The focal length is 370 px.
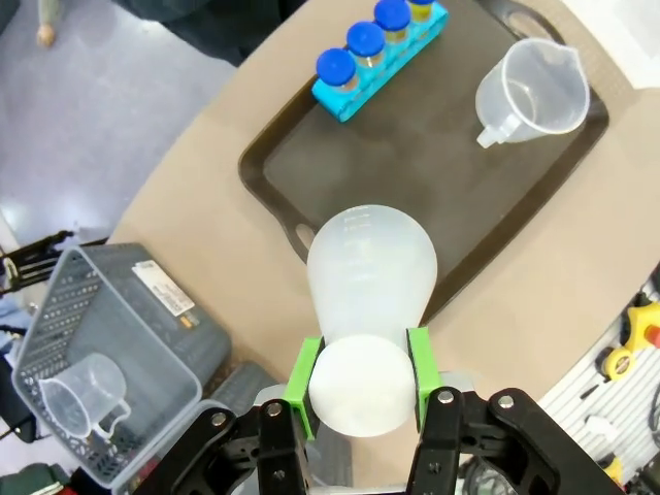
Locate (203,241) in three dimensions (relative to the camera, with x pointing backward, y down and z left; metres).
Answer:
(-0.459, -0.015, 0.165)

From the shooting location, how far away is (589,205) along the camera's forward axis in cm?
40.2

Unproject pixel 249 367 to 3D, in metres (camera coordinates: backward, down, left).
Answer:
(-0.454, 0.145, 0.107)

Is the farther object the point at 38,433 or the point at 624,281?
the point at 38,433

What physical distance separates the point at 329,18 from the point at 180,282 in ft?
1.278

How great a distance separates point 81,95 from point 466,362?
6.063ft

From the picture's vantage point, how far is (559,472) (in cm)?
6.7

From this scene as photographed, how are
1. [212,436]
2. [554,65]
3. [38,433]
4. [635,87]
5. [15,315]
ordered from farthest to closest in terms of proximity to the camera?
[15,315] > [38,433] > [635,87] > [554,65] > [212,436]

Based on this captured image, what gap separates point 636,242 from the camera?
0.401 meters

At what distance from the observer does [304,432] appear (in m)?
0.111

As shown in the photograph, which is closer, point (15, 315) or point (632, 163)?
point (632, 163)

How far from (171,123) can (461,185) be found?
1.291 meters

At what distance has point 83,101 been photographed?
136.5cm

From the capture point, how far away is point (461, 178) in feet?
1.350

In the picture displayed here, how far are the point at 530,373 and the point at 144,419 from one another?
1.904ft

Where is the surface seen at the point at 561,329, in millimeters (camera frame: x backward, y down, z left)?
(-431, 102, -307)

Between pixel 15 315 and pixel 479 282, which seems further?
pixel 15 315

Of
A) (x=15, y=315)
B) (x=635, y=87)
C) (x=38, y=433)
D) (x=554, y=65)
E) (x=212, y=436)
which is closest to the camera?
(x=212, y=436)

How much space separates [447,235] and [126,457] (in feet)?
1.903

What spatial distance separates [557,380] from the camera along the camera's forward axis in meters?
0.443

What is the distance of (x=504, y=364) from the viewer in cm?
44.7

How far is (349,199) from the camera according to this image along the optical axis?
0.429 metres

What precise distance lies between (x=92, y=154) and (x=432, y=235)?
1.597 metres
